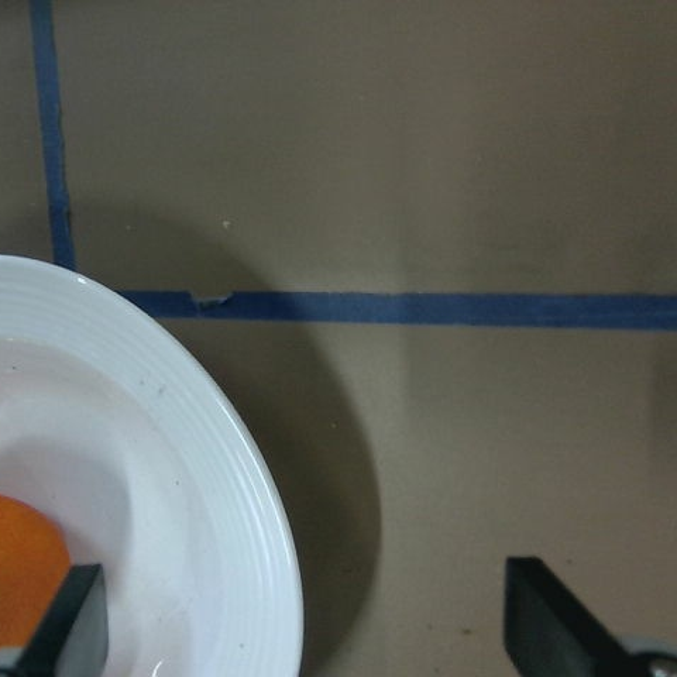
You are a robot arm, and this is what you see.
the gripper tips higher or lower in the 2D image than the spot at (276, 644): higher
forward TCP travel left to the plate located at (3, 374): 101mm
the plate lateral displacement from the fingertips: left: 110mm
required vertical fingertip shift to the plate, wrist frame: up: 33mm
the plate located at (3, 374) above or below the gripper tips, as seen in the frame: above
